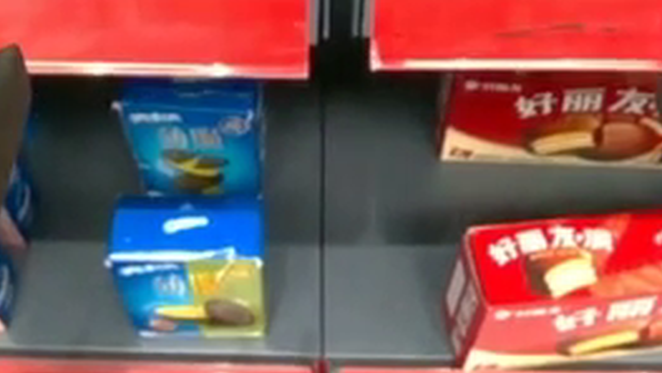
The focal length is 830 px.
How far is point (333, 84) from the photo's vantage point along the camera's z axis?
74.6 centimetres

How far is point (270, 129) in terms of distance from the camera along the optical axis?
0.723m

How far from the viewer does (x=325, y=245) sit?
66.9 cm

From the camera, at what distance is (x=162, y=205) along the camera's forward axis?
539 millimetres

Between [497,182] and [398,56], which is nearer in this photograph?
[398,56]

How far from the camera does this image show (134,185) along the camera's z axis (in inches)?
26.51

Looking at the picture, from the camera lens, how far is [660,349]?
2.050ft

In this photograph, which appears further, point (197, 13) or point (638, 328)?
point (638, 328)

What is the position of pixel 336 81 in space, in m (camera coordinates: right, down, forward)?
(0.003, -0.096, 0.748)

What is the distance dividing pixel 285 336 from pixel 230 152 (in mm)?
144

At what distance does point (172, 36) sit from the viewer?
28.5 cm

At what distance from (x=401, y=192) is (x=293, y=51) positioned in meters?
0.412

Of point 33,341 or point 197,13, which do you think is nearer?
point 197,13

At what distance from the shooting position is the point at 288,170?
2.307 ft

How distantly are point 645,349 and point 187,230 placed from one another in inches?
13.52

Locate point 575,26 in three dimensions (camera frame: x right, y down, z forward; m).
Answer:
(0.086, -0.057, 0.292)

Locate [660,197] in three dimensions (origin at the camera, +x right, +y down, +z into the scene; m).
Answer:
(0.271, 0.008, 0.697)

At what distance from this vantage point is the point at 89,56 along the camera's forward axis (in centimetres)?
28.8

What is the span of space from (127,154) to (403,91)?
252 millimetres

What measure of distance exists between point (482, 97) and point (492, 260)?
0.498 ft

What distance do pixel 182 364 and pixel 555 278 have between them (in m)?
0.273
